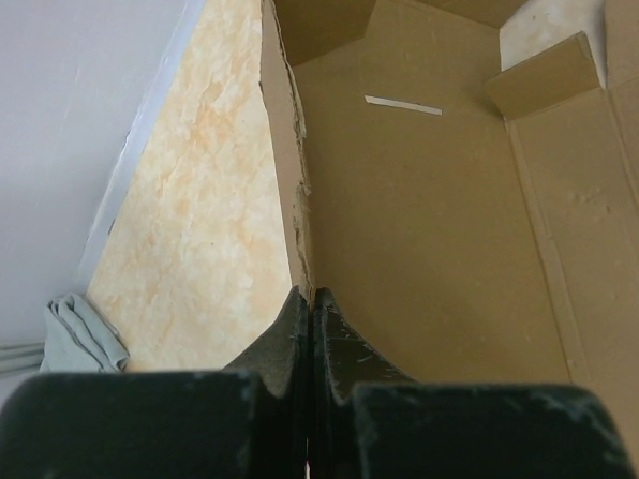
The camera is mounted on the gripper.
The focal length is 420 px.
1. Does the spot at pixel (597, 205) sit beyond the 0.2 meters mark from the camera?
Yes
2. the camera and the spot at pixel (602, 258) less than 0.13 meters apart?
No
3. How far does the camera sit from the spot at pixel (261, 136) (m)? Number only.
0.43
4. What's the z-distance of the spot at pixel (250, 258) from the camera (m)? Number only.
0.43
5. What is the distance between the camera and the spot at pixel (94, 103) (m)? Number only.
0.51
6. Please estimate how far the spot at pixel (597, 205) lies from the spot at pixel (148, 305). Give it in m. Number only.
0.49
